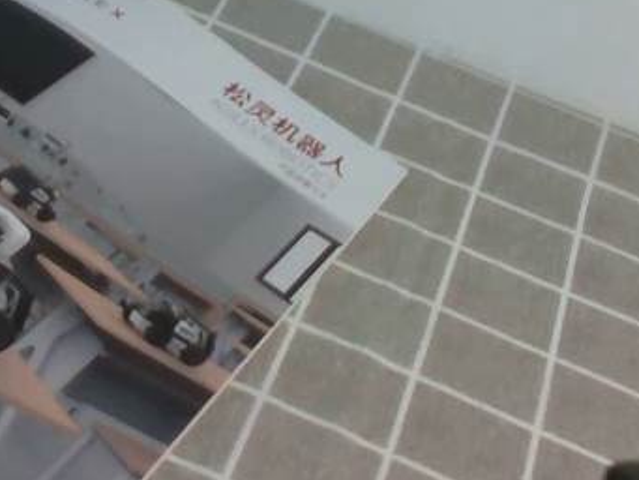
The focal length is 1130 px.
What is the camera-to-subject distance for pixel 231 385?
40.7 cm

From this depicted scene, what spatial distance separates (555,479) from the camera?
42.4 cm

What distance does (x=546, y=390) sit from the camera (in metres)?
0.452

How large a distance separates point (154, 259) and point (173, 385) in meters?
0.057

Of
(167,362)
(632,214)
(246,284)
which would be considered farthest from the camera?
(632,214)

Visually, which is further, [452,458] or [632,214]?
[632,214]

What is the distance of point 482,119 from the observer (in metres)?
0.560

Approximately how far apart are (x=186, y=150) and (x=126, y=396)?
12.9cm

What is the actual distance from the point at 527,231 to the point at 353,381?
13.1 cm

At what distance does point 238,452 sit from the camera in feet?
1.273

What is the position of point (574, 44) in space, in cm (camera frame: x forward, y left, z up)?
(56.5, -12.3, 9.5)

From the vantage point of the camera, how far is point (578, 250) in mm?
516

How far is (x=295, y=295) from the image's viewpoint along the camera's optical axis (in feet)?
1.456

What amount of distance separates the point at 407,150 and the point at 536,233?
69 millimetres

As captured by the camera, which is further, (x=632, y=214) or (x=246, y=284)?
(x=632, y=214)

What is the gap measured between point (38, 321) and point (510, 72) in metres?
0.296

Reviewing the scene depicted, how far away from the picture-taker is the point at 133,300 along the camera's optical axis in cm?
41.4

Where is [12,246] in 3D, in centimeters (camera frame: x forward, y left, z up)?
(40.8, 11.2, -0.2)

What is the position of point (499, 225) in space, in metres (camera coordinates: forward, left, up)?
(0.511, -0.079, 0.006)

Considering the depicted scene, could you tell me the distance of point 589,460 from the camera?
435mm

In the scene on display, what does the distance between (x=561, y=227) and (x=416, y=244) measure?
76 millimetres

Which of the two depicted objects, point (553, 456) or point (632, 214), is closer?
point (553, 456)

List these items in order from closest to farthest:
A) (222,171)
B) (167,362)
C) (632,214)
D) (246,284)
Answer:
(167,362)
(246,284)
(222,171)
(632,214)
